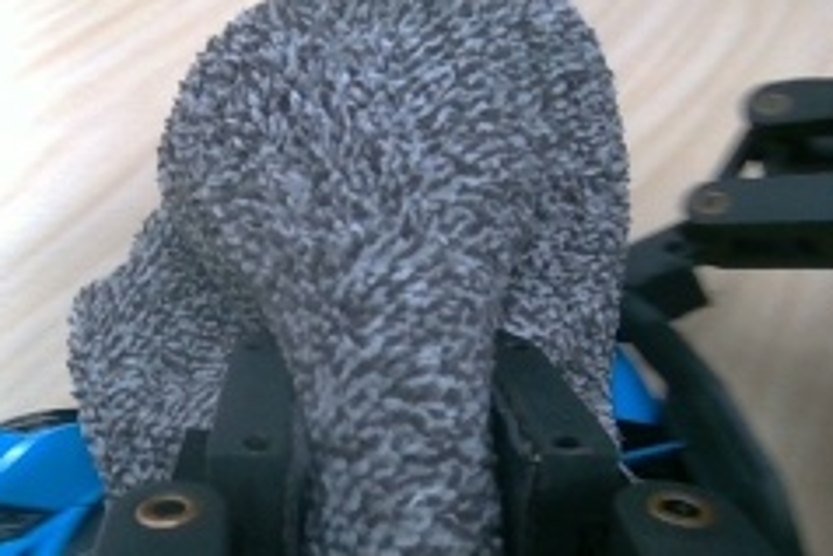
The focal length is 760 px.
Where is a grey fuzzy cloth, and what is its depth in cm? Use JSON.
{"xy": [390, 222], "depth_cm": 8.6}
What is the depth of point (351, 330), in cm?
8.2
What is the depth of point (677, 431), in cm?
13.5
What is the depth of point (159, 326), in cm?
11.4
